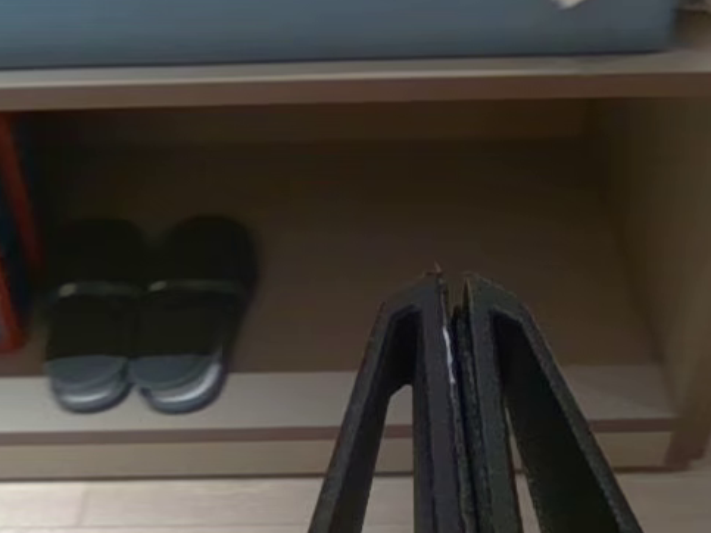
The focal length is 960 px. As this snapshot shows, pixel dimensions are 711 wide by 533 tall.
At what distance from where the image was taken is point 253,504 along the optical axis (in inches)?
35.98

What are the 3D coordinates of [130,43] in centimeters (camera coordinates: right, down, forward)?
(-15.6, -15.5, 68.5)

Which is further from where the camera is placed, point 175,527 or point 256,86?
point 175,527

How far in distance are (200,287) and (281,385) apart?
0.465ft

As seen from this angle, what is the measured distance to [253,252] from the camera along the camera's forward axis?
1.077m

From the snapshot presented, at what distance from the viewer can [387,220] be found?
44.72 inches

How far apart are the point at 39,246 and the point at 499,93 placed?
1.874 ft

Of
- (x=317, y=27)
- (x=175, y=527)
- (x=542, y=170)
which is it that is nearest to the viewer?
(x=317, y=27)

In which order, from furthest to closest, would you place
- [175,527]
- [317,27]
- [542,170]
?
[542,170] > [175,527] > [317,27]

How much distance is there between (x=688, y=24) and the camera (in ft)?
2.357

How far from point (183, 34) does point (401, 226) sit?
49.4 cm

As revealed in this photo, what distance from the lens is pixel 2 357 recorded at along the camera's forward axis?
3.165 feet

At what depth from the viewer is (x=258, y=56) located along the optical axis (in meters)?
0.692

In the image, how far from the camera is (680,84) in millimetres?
683

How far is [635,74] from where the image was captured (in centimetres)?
67.8

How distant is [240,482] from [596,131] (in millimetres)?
618

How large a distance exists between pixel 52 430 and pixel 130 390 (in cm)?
8.1

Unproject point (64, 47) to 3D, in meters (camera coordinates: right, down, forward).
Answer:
(-0.203, -0.152, 0.686)

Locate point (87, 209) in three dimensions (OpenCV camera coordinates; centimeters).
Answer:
(-31.9, -6.7, 116.1)

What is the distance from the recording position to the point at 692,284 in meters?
0.850

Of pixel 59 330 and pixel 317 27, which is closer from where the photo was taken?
pixel 317 27

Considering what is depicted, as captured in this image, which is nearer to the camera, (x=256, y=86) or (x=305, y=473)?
(x=256, y=86)

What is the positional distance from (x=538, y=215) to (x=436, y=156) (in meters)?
0.170
